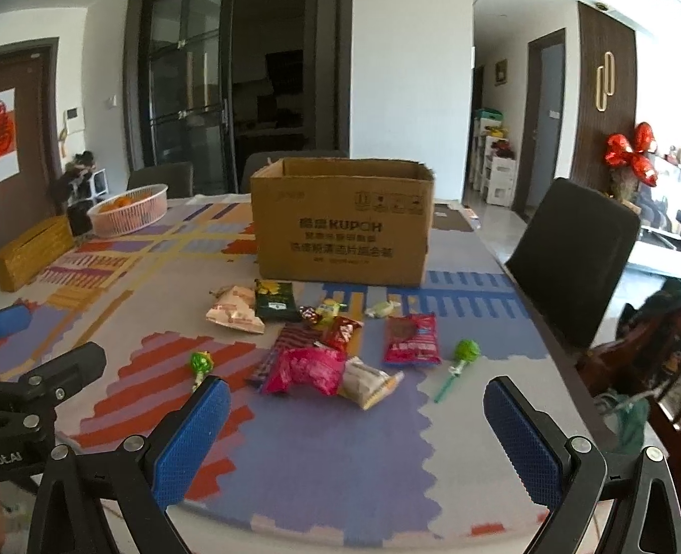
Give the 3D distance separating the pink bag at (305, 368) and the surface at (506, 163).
Around 371.9 centimetres, point to point.
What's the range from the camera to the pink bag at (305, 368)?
Roughly 24.7 centimetres from the viewpoint.
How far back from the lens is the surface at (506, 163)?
Close to 307.4 centimetres.
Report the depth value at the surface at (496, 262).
Estimated at 48.4 centimetres.
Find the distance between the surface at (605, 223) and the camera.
It's 52.6 centimetres away.
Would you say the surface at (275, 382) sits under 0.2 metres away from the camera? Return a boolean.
False
